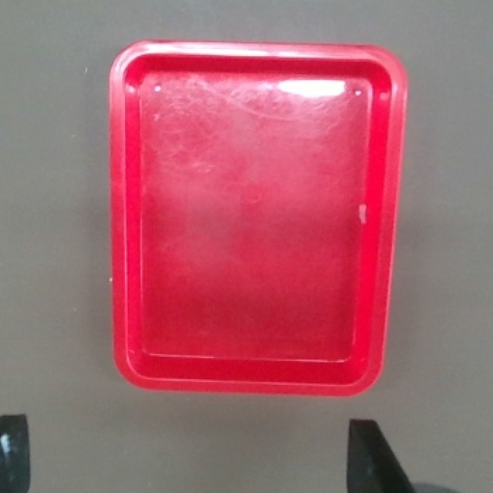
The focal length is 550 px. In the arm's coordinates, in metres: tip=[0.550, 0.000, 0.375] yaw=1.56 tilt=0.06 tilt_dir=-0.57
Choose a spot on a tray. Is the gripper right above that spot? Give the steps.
Tray: at (254, 217)
Spot straight below the gripper: (228, 227)
Offset right in the image ≈ 0.027 m
Offset up in the image ≈ 0.010 m
Image right, in the arm's axes = (cos(yaw), sin(yaw)) = (cos(1.56), sin(1.56)) = (0.011, 1.000)
Image up, in the arm's axes = (-sin(yaw), cos(yaw)) = (-1.000, 0.011)
Move = offset right · image right + offset up · image up = 0.027 · (0.011, 1.000) + 0.010 · (-1.000, 0.011) = (-0.010, 0.027) m
Target = tip + move = (0.550, 0.000) + (-0.010, 0.027) = (0.540, 0.027) m
Distance to move = √((-0.010)² + 0.027²) = 0.029 m
Lined up (within 0.02 m)? 0.029 ≥ 0.02, so no
